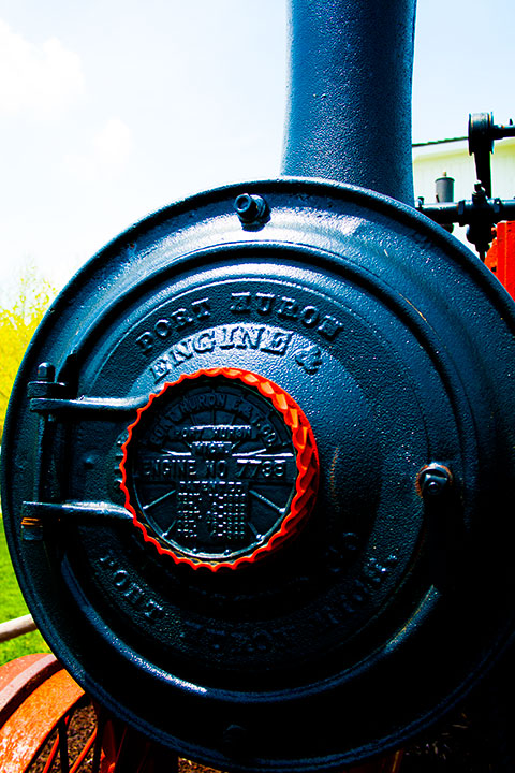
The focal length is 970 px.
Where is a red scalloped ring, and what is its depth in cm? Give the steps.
Pixel: (300, 482)
Edge pixels: (193, 568), (288, 394)
Apparent size = √((288 − 193)² + (568 − 394)²) = 198 px
True size ≈ 24.0 cm
Distance from the camera = focal length × true size ÷ apparent size = 970 × 24.0 ÷ 198 = 117.6 cm
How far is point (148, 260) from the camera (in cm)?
139.6
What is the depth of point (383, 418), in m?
1.22
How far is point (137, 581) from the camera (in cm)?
129.5
